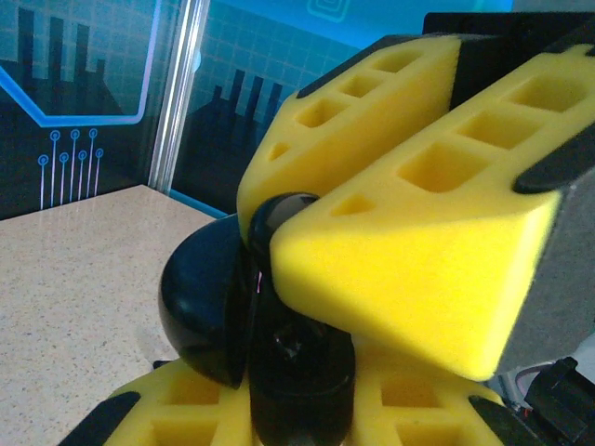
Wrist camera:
depth margin the surface at (111, 160) over the surface at (184, 388)	63.4 centimetres
distance from camera to the surface at (366, 98)	7.6 centimetres
measured distance the surface at (380, 384) to the surface at (531, 67)	6.4 centimetres
